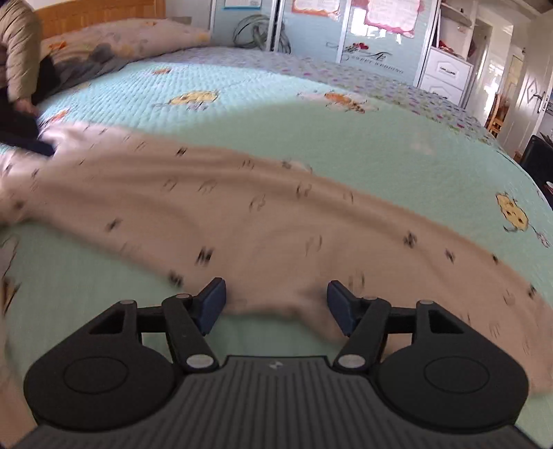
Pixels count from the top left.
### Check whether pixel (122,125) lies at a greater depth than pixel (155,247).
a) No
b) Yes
b) Yes

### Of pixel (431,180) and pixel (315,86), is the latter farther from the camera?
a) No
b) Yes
b) Yes

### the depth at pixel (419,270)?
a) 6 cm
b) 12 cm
b) 12 cm

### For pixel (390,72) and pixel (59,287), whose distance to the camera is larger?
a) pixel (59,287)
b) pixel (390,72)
b) pixel (390,72)

